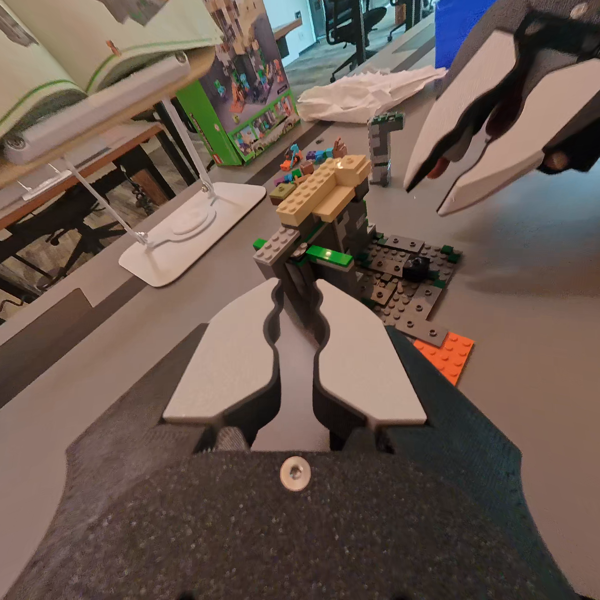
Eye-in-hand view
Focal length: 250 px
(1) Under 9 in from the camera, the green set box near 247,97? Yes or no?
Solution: No
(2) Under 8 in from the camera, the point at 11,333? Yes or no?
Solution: No
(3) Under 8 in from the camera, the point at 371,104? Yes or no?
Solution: No
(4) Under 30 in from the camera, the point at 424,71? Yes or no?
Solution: Yes
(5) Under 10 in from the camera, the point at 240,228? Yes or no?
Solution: No
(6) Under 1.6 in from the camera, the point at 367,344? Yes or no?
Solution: No
